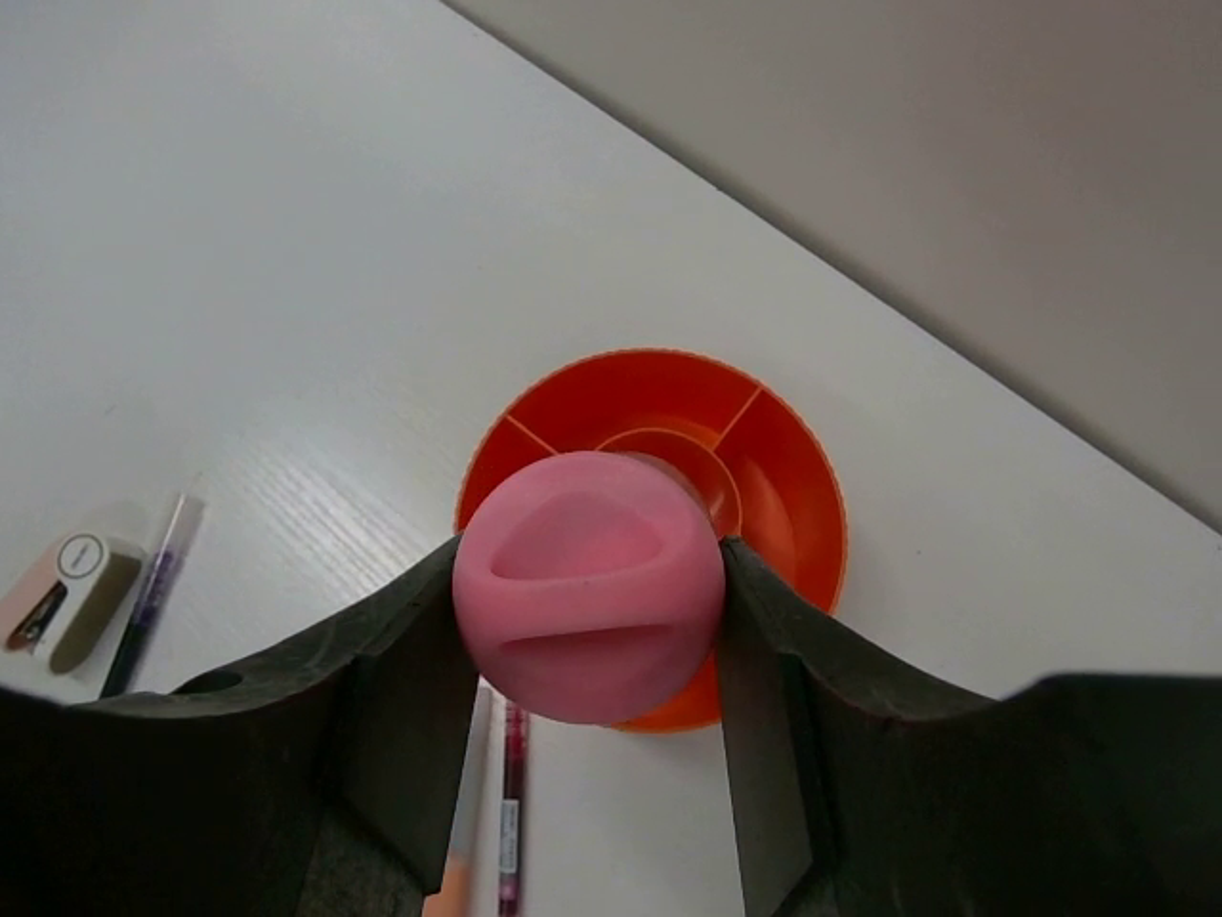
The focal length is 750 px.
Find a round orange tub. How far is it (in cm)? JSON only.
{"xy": [787, 484], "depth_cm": 32.5}
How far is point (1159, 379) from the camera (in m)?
0.336
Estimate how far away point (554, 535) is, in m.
0.119
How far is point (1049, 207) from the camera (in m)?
0.305
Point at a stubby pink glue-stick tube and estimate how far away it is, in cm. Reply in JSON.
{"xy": [589, 595], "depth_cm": 11.2}
